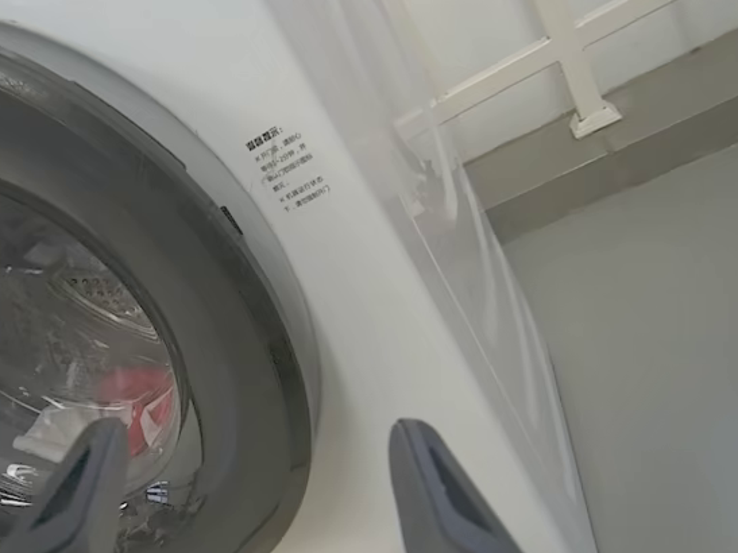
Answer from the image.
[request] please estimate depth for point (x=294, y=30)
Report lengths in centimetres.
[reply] 33.0
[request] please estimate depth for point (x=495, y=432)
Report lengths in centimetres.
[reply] 41.4
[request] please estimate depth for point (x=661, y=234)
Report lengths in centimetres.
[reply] 92.8
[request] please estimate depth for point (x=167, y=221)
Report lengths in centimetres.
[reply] 31.7
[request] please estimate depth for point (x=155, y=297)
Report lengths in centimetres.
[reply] 34.9
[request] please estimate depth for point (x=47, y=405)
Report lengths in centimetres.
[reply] 52.3
